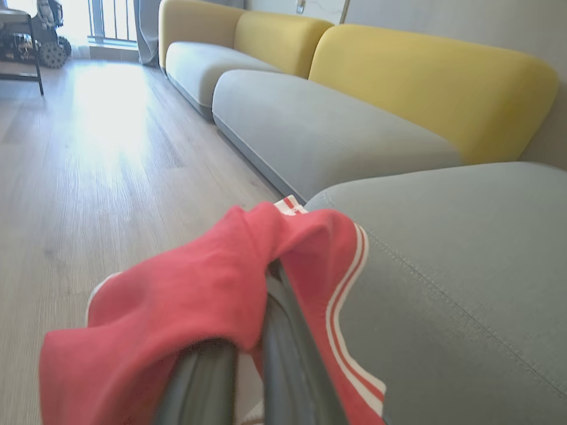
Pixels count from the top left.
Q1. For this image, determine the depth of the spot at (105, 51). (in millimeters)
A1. 2800 millimetres

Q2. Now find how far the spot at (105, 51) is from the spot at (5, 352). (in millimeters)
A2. 3329 millimetres

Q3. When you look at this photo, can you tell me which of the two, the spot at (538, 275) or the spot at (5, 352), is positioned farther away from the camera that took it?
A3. the spot at (5, 352)

